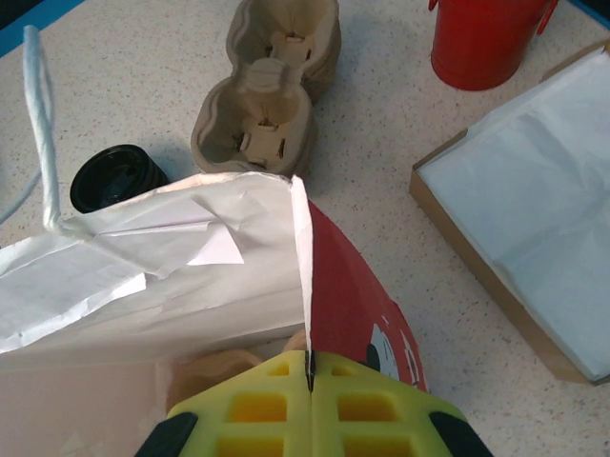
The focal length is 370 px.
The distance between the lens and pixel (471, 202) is 12 inches.
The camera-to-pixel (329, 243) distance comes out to 4 inches.
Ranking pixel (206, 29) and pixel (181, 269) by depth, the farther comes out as pixel (206, 29).
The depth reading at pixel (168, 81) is 19 inches.
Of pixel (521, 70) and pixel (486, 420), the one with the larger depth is pixel (521, 70).
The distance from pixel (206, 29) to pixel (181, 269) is 18 inches.
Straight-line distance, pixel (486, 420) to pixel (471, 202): 7 inches.
